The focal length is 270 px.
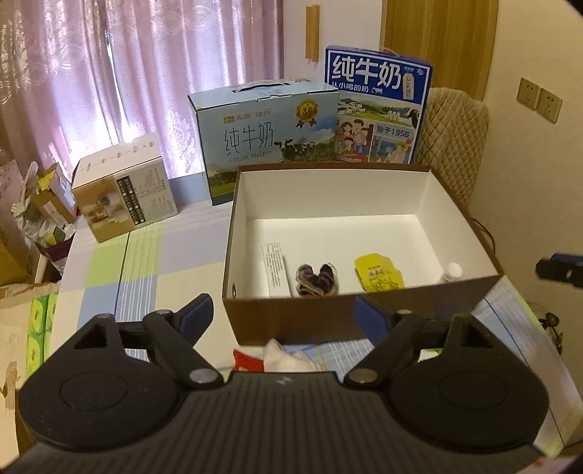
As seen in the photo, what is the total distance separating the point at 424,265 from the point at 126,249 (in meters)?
0.52

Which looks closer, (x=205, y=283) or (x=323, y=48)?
(x=205, y=283)

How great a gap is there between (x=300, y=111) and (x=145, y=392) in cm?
49.1

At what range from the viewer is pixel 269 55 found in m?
1.14

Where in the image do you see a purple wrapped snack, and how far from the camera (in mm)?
(317,279), 348 mm

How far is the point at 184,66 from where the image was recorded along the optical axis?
109.3 centimetres

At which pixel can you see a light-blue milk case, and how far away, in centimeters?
[269,142], 48.0 centimeters

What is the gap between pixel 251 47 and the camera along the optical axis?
3.559 ft

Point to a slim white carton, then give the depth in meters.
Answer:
(275,269), 0.366 meters

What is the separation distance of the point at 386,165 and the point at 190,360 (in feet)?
1.43

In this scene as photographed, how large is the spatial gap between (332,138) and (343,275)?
29.0 centimetres

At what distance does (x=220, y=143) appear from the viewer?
43.9 cm

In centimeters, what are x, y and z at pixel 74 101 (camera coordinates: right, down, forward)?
(-105.1, -65.6, 94.0)

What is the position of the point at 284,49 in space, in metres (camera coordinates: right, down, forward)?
(0.001, -0.885, 1.108)

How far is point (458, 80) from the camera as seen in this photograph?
0.62 metres

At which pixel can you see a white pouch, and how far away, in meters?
(287, 358), 0.260 meters

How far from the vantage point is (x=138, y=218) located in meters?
0.46

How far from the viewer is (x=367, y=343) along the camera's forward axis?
32.5 centimetres

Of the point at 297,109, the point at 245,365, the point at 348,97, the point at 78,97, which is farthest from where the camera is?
the point at 78,97

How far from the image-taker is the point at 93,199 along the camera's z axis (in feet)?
1.26

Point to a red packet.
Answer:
[247, 358]

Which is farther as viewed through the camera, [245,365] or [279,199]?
[279,199]

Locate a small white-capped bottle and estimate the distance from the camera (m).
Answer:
[454,272], 0.346 m
